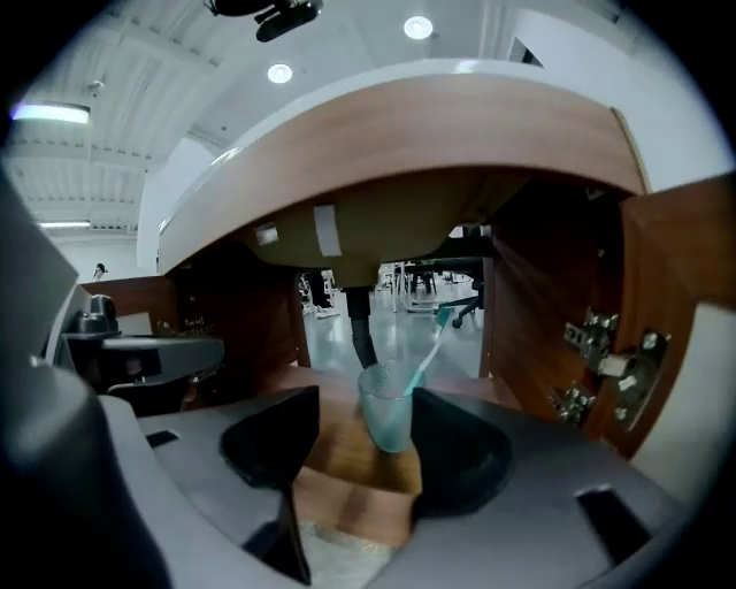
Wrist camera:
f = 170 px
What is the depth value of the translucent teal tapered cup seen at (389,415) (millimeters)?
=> Approx. 158 mm
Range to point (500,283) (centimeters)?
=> Approx. 30.6 cm
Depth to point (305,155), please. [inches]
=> Approx. 3.3 in
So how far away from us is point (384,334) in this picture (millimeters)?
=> Approx. 1126 mm
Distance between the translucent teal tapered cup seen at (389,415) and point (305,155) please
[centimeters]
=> Approx. 22.5 cm
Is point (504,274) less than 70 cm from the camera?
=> Yes
